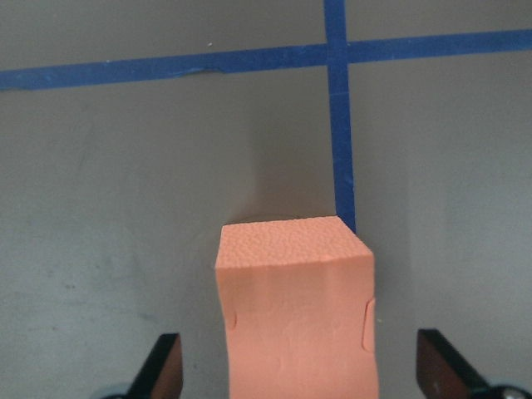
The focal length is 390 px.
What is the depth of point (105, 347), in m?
0.204
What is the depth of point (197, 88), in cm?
18.1
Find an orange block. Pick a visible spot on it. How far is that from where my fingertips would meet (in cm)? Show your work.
Where the fingertips would meet: pixel (296, 339), depth ≈ 16.0 cm
Orange block: pixel (294, 278), depth ≈ 14.1 cm
Ahead = object depth − fingertip depth = 14.1 − 16.0 = -1.9 cm
Right of the fingertips ≈ -0.2 cm
Down from the fingertips ≈ -2.9 cm
Straight-line distance = √(ahead² + right² + down²) = √((-1.9)² + (-0.2)² + (-2.9)²) = 3.5 cm
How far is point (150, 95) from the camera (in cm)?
18.1
